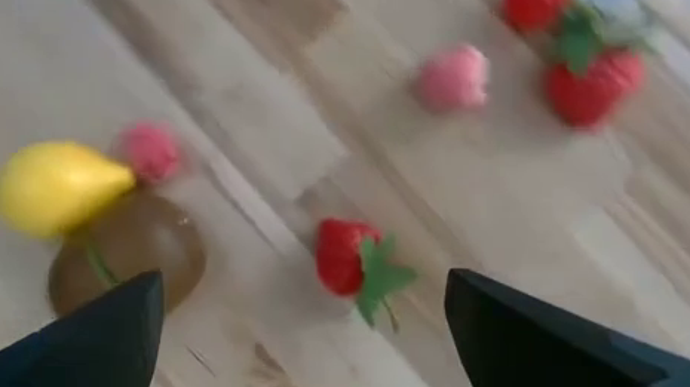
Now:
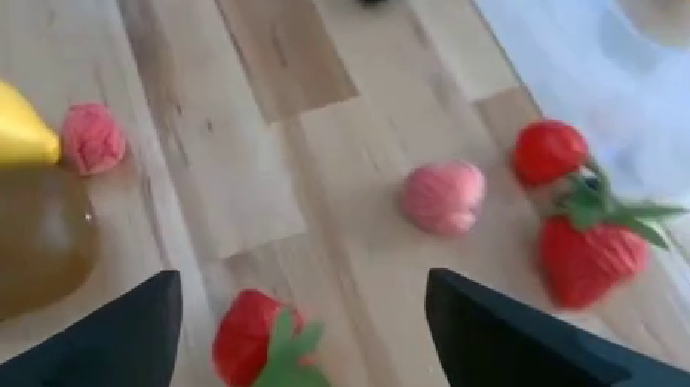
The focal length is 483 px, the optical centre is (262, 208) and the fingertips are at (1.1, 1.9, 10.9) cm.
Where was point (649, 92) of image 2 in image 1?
out of view
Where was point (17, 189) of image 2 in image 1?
[129, 228]
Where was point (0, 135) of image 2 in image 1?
[91, 188]
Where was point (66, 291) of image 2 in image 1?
[196, 278]
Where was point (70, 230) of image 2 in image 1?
[181, 239]
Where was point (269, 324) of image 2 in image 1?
[355, 248]
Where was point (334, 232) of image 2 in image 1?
[371, 142]
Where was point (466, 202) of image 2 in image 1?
[476, 84]
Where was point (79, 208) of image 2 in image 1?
[175, 218]
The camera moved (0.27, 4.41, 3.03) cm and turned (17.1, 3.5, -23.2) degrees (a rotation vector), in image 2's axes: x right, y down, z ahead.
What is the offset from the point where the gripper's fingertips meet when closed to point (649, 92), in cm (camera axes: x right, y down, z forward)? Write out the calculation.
In image 1: out of view, so can't triangulate
Estimated depth ≈ 21.2 cm
Right of the camera ≈ 17.2 cm
Down from the camera ≈ -5.2 cm
From the fingertips = (right, down, depth) - fingertips = (17.2, -5.2, 21.2) - (1.1, 1.9, 10.9) = (16.1, -7.1, 10.3) cm
If I closed now, would that point be between the fingertips? no
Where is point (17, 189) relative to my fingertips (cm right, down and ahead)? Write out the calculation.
In image 1: (129, 228)
Lens distortion: small
With the camera's turn undone = (129, 228) rotated by (-17.1, -3.5, 23.2) degrees = (64, 311)
Shift in y = 311 - 189 = 122 px
Pixels from centre = 311 - 208 = 103 px
Depth = (focal length × move down - pixels from centre × move ahead) / shift = (483 × 4.41 - 103 × 3.03) / 122 = (2130.03 - 312.09) / 122 = 1817.94 / 122 = 14.9 cm
Right of the camera = (x - centre x) × depth / focal length = (17 - 262) × 14.9 / 483 = -7.6 cm
Down from the camera = (y - centre y) × depth / focal length = (189 - 208) × 14.9 / 483 = -0.6 cm
From the fingertips = (right, down, depth) - fingertips = (-7.6, -0.6, 14.9) - (1.1, 1.9, 10.9) = (-8.7, -2.5, 4.0) cm
If I closed now, would that point be between the fingertips? no
